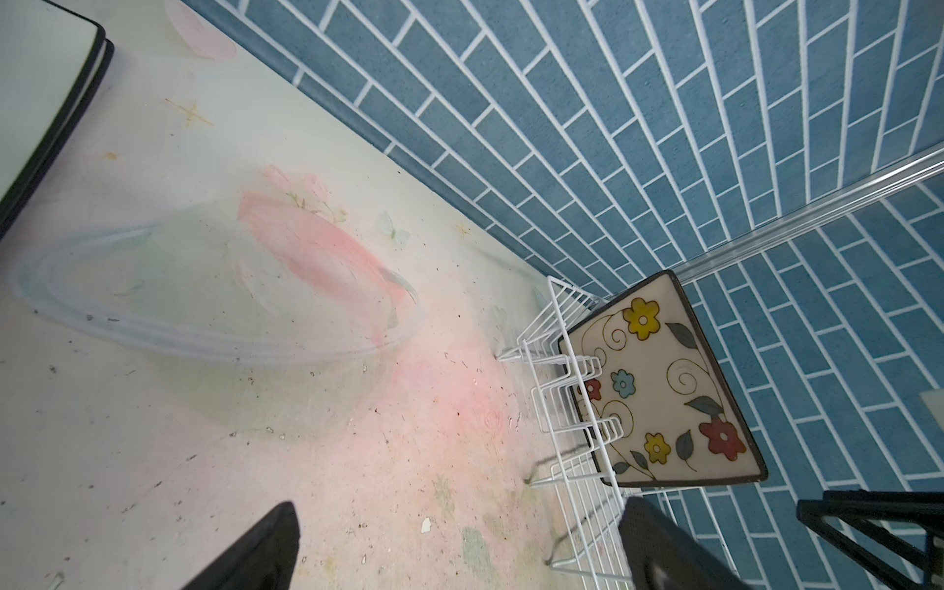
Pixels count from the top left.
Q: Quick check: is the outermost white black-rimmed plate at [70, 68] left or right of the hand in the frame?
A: left
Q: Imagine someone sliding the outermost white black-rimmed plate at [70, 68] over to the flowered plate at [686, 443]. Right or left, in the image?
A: right
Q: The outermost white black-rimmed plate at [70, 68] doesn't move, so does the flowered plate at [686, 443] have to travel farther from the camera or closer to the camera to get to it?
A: closer
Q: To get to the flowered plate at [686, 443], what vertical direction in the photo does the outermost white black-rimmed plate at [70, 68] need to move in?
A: down
